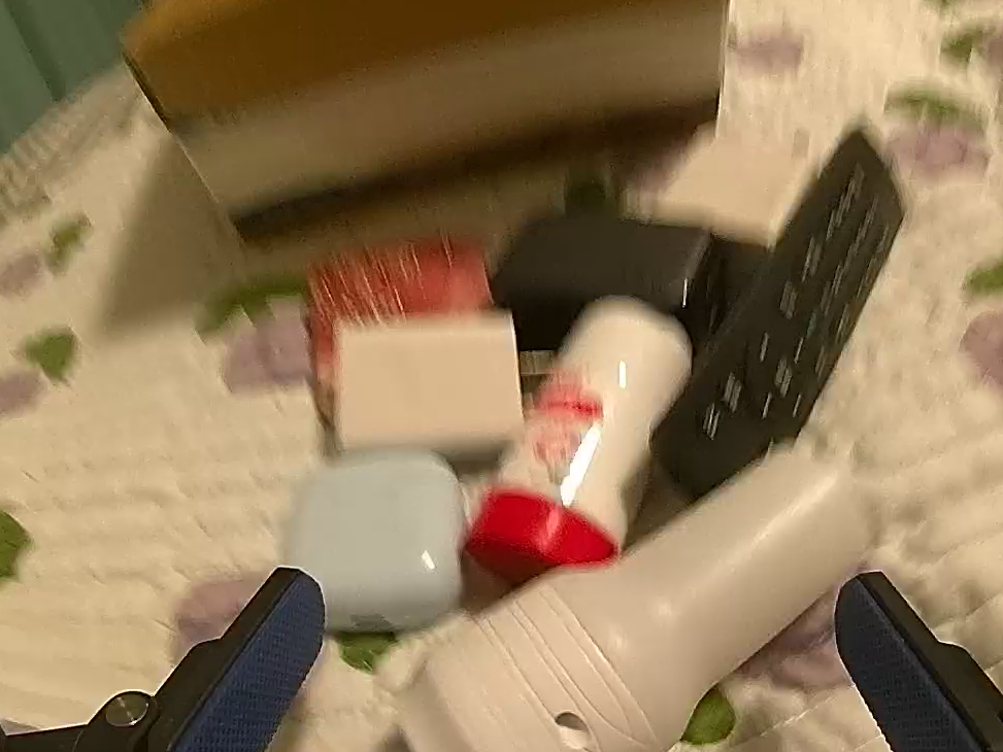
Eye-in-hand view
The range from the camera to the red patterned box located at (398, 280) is 222 millimetres.
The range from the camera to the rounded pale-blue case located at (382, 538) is 147 millimetres.
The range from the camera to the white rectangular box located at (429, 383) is 176 millimetres.
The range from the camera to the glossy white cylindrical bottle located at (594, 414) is 155 millimetres.
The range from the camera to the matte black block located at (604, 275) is 184 millimetres.
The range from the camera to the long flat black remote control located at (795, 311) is 161 millimetres.
